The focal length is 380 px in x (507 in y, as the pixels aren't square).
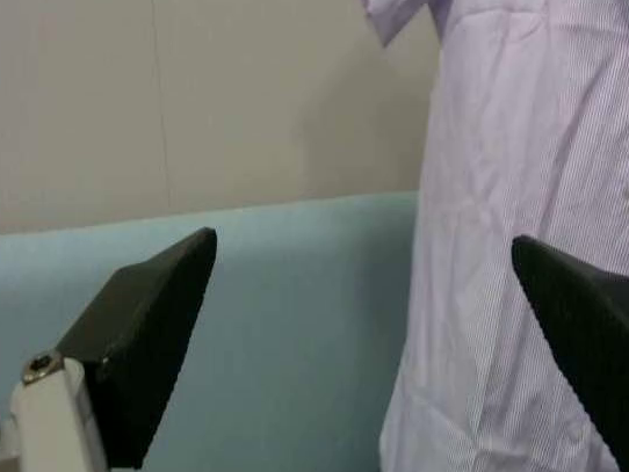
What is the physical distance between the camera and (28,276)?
49.0cm

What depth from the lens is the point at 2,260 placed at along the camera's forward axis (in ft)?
1.59

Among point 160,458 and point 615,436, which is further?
point 160,458

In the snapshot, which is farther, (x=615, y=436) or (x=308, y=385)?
(x=308, y=385)

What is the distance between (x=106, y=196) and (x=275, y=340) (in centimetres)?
33.5

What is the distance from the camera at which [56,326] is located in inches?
19.63

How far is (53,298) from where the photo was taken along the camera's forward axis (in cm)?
49.6

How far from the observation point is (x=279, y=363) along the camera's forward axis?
23.92 inches

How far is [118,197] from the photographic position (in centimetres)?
64.4

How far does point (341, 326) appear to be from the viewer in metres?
0.64

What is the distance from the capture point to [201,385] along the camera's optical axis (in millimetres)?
572

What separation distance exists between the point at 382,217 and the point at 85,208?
0.49 m

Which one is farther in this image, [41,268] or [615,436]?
[41,268]

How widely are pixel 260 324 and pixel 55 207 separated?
360 mm

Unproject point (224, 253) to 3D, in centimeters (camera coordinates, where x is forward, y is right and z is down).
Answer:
(56.0, -13.1, 1.9)

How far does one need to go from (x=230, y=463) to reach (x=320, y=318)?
0.749 ft

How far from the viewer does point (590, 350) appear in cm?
9.1

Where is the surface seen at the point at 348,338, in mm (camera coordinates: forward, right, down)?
(642, 60, 132)

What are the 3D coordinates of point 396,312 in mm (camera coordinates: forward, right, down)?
(666, 147, 103)

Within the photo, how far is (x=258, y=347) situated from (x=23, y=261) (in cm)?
31.6

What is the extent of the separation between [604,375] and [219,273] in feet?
1.69
